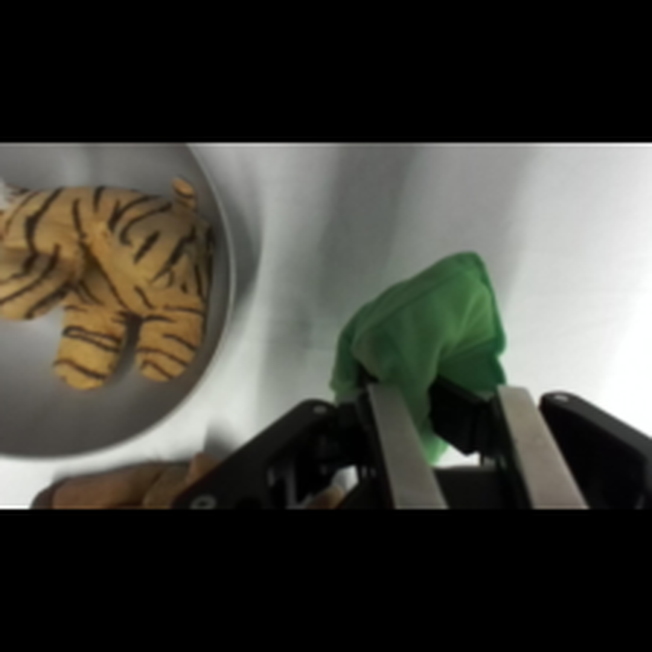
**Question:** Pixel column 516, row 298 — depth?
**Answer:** 0.213 meters

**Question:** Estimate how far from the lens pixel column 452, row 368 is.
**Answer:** 0.139 meters

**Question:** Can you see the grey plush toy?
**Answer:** nope

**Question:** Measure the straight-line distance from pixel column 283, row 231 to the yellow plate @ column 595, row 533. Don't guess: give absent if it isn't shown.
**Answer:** absent

